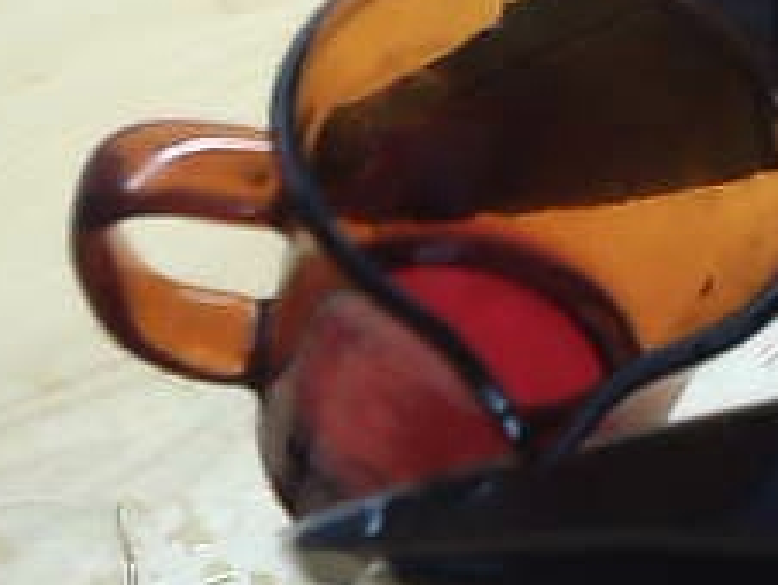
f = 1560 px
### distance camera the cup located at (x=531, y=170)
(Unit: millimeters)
191

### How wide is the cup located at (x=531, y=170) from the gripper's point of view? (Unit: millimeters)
74

